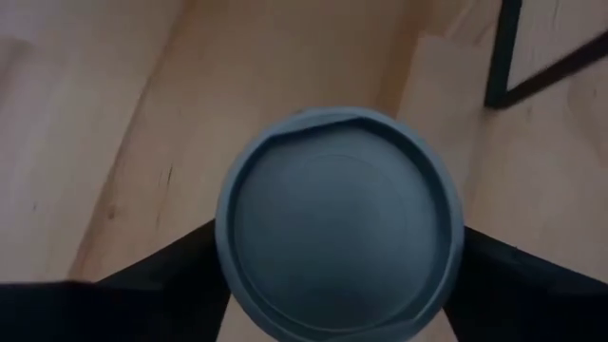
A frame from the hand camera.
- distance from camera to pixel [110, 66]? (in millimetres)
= 173
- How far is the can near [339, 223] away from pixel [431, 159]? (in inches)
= 1.2
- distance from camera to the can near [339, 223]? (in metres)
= 0.085
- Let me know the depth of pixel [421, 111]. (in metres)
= 0.176
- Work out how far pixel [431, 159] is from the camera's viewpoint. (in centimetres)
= 8.2
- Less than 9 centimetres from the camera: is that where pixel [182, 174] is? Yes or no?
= no
